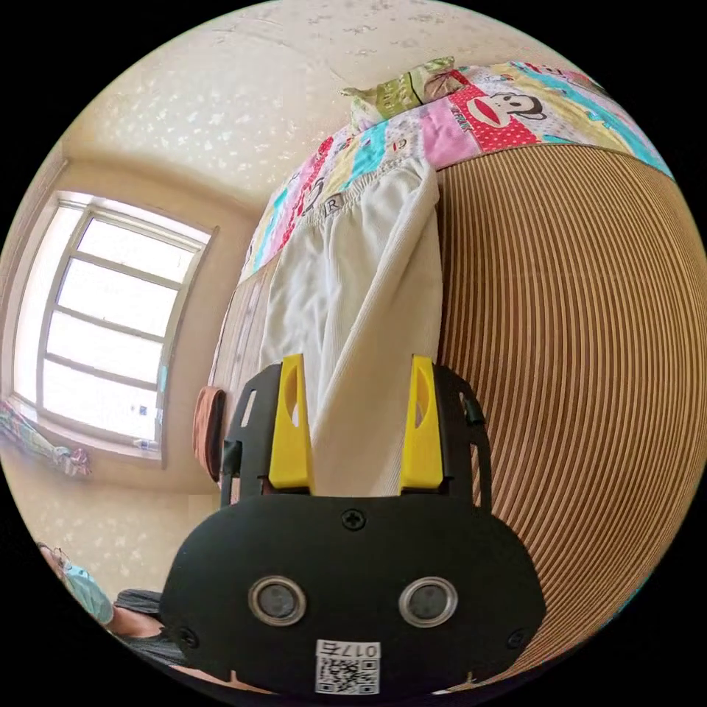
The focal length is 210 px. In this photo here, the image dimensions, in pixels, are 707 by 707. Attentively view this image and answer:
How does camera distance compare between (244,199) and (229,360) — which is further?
(244,199)

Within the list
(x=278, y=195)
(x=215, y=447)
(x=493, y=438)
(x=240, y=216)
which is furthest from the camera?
(x=240, y=216)

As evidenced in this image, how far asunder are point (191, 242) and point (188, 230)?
101 millimetres

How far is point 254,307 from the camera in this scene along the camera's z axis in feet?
2.05

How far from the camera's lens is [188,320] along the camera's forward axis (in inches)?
45.35

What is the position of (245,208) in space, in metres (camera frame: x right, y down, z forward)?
(-0.839, -1.182, 1.202)

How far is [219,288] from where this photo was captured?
1264 millimetres

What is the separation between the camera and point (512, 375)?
0.14m

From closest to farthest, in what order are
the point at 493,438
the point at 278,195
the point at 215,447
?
the point at 493,438
the point at 215,447
the point at 278,195

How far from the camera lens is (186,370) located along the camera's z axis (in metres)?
1.17

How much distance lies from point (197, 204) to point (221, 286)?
70.6 cm

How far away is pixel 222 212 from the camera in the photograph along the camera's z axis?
1138 mm

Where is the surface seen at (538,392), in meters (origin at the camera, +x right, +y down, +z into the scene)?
(0.144, 0.024, 0.122)

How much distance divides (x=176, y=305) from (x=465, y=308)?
5.689 ft

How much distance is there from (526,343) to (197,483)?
2029 millimetres

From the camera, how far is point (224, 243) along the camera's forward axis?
122.0 cm

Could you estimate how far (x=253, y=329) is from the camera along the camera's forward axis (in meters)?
0.57

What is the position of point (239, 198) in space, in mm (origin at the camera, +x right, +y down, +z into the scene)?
(-839, -1192, 1092)

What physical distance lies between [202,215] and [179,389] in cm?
128.7

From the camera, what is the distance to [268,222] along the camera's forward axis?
33.12 inches

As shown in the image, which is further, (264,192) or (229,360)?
(264,192)

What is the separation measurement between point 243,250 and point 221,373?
1.08 metres
